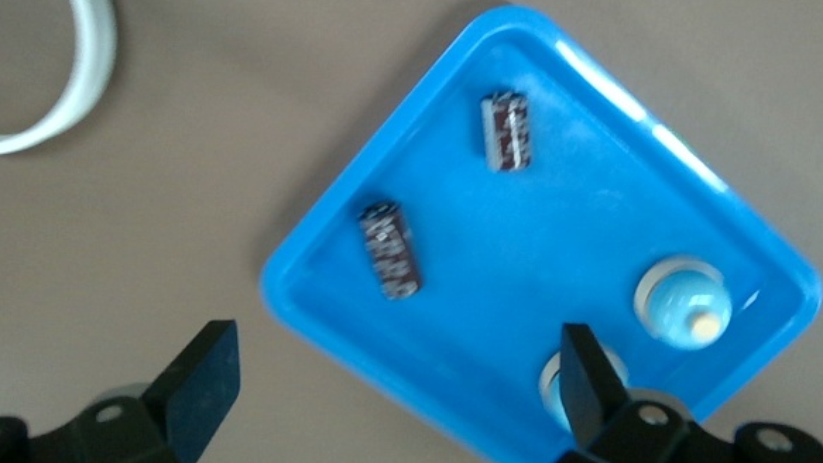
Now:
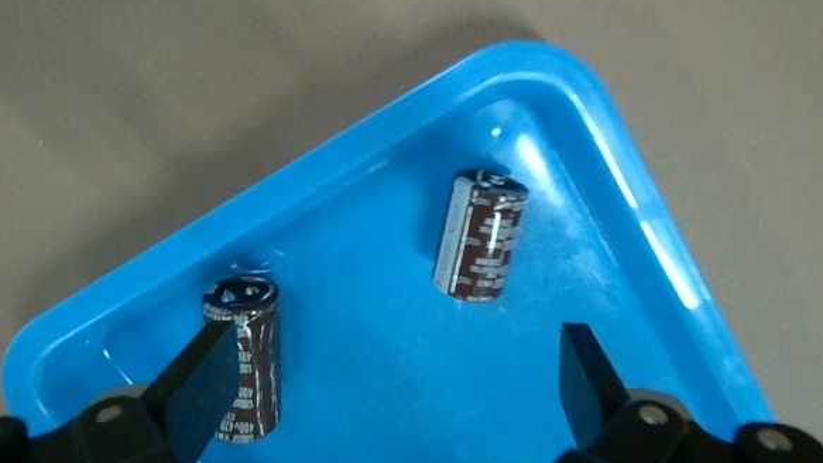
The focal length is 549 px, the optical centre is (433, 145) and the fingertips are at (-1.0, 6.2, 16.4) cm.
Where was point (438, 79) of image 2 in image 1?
[452, 48]
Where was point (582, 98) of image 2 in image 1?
[539, 30]
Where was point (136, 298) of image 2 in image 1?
[317, 236]
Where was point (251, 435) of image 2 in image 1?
[413, 290]
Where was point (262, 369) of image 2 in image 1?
[406, 248]
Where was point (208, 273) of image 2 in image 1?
[353, 207]
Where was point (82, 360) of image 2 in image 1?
[299, 280]
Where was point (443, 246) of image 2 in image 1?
[486, 145]
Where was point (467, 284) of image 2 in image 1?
[507, 161]
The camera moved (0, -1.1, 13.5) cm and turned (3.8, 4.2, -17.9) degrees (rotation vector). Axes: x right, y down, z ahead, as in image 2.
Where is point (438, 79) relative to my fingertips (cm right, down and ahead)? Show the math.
In image 1: (452, 48)
Lens distortion: small, but there's too little parallax to triangulate reliably
Depth by eye ~ 18.8 cm
Right of the camera = (x - centre x) * depth / focal length = (438 - 433) * 18.8 / 549 = 0.2 cm
Down from the camera = (y - centre y) * depth / focal length = (79 - 145) * 18.8 / 549 = -2.3 cm
From the fingertips = (right, down, depth) - fingertips = (0.2, -2.3, 18.8) - (-1.0, 6.2, 16.4) = (1.2, -8.5, 2.4) cm
Is that point where the fingertips would close? no
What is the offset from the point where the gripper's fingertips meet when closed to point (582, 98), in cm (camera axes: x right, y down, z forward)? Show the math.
In image 1: (539, 30)
Lens distortion: small
With the camera's turn undone = (539, 30) rotated by (-3.8, -4.2, 17.9) degrees = (521, 99)
Parallax in x = 521 - 582 = -61 px
Pixels from centre = 521 - 433 = 88 px
Depth = (focal length * move right - pixels from centre * move ahead) / parallax = (549 * 0 - 88 * 13.5) / (-61) = (0 - 1188) / (-61) = -1188 / (-61) = 19.5 cm
Right of the camera = (x - centre x) * depth / focal length = (582 - 433) * 19.5 / 549 = 5.3 cm
Down from the camera = (y - centre y) * depth / focal length = (98 - 145) * 19.5 / 549 = -1.7 cm
From the fingertips = (right, down, depth) - fingertips = (5.3, -1.7, 19.5) - (-1.0, 6.2, 16.4) = (6.3, -7.9, 3.1) cm
Is that point where the fingertips would close? no
